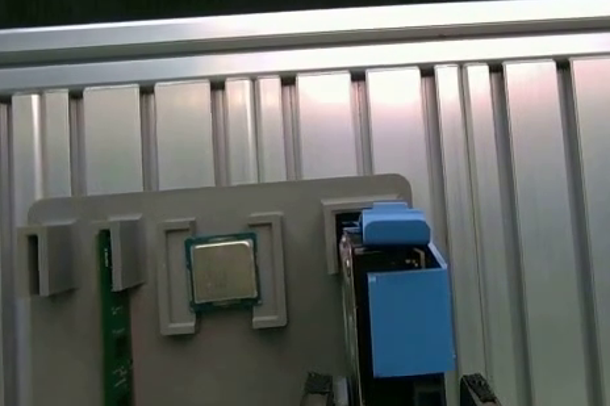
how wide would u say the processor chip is 3 centimetres
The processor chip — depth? 26 centimetres
